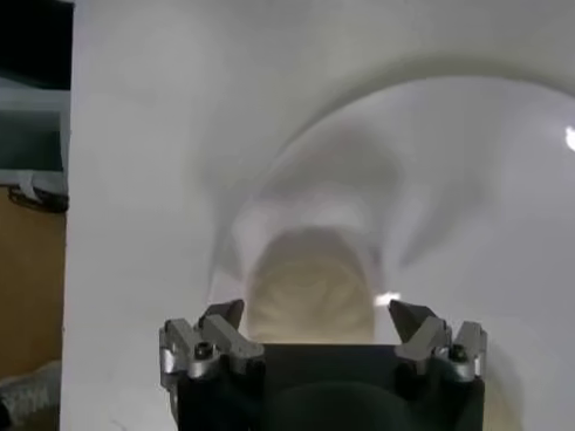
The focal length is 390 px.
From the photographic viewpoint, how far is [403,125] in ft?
0.789

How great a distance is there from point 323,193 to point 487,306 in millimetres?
133

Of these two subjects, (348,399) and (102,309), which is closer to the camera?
(348,399)

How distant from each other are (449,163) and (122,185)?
8.86 inches

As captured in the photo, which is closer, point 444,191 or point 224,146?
point 444,191

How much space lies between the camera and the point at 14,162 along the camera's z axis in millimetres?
853

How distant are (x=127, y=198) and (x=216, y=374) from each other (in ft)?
0.578

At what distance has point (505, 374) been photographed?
25.3 cm

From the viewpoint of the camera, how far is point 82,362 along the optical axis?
0.282m

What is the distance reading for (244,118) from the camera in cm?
27.2

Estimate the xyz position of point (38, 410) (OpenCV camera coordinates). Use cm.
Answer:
(-65.0, 50.8, 101.7)

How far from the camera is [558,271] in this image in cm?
24.8

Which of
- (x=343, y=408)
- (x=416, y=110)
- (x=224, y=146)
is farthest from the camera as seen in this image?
(x=224, y=146)

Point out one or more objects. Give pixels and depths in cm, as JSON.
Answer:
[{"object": "baozi", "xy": [308, 287], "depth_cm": 25.6}]

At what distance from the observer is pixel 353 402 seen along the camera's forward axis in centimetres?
12.7

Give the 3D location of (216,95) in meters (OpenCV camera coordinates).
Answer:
(-0.050, -0.084, 0.274)

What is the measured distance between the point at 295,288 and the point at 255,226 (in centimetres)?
4.9

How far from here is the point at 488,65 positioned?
0.258m
